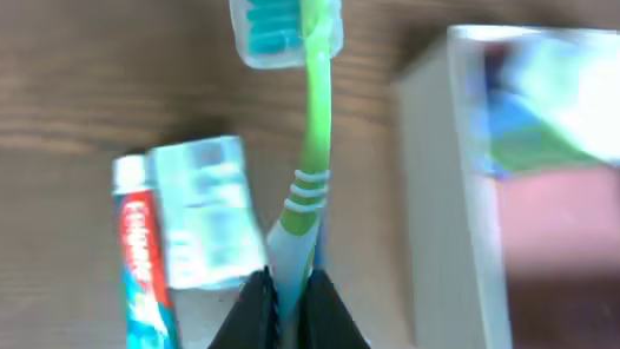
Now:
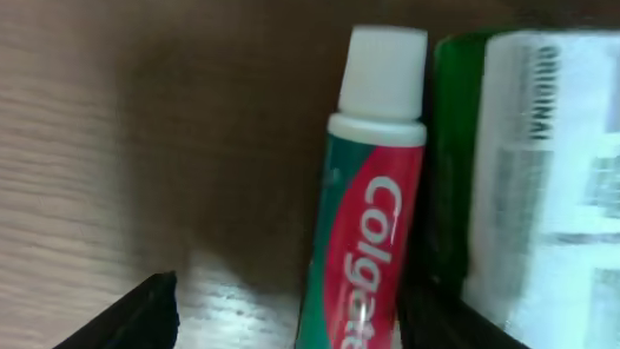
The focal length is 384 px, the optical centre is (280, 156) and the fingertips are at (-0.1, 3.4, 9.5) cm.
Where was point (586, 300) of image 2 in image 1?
[204, 225]
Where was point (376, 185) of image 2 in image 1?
[132, 205]
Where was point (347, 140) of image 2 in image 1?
[117, 195]
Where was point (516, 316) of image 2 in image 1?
[183, 237]
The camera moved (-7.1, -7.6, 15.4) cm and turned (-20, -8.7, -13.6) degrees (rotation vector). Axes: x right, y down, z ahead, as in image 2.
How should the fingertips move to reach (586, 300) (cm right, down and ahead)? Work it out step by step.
In image 1: (204, 225)
Lens distortion: small
Corrected for the turn = (204, 225) rotated by (20, 8.7, 13.6) degrees = (265, 78)
Disparity in x = 265 - 586 = -321 px
Pixels from centre = 265 - 280 = -15 px
Depth = (focal length × move right - pixels from centre × move ahead) / disparity = (384 × (-7.1) - (-15) × 15.4) / (-321) = (-2726.4 - (-231)) / (-321) = -2495.4 / (-321) = 7.8 cm
Right of the camera = (x - centre x) × depth / focal length = (586 - 280) × 7.8 / 384 = 6.2 cm
Down from the camera = (y - centre y) × depth / focal length = (300 - 156) × 7.8 / 384 = 2.9 cm
From the fingertips = (right, down, depth) - fingertips = (6.2, 2.9, 7.8) - (-0.1, 3.4, 9.5) = (6.3, -0.5, -1.7) cm
Would the fingertips close on that exact spot? no
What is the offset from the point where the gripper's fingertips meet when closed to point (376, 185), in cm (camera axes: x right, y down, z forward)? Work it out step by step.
In image 1: (132, 205)
Lens distortion: small
Corrected for the turn = (132, 205) rotated by (20, 8.7, 13.6) degrees = (201, 42)
Disparity in x = 201 - 376 = -175 px
Pixels from centre = 201 - 280 = -79 px
Depth = (focal length × move right - pixels from centre × move ahead) / disparity = (384 × (-7.1) - (-79) × 15.4) / (-175) = (-2726.4 - (-1216.6)) / (-175) = -1509.8 / (-175) = 8.6 cm
Right of the camera = (x - centre x) × depth / focal length = (376 - 280) × 8.6 / 384 = 2.1 cm
Down from the camera = (y - centre y) × depth / focal length = (185 - 156) × 8.6 / 384 = 0.6 cm
From the fingertips = (right, down, depth) - fingertips = (2.1, 0.6, 8.6) - (-0.1, 3.4, 9.5) = (2.2, -2.8, -0.9) cm
Would the fingertips close on that exact spot? no
